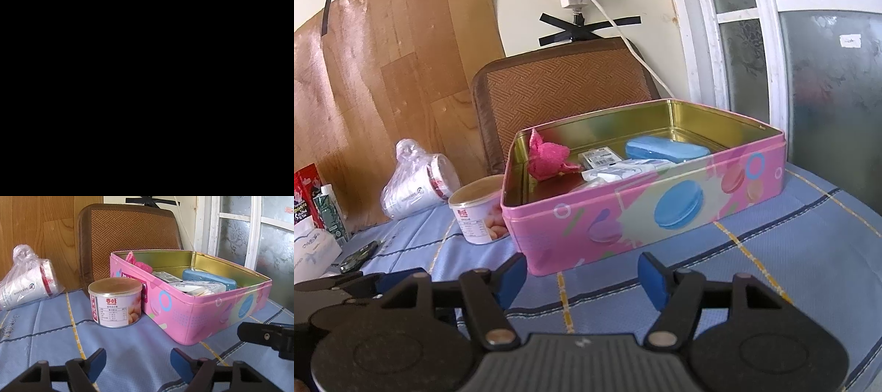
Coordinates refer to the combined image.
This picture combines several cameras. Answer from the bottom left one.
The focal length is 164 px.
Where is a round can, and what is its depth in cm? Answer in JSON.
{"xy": [116, 303], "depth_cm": 22.3}
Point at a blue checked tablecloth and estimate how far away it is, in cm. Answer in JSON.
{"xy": [53, 320], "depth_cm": 25.6}
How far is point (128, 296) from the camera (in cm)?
22.6
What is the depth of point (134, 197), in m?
0.43
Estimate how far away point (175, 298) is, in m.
0.20
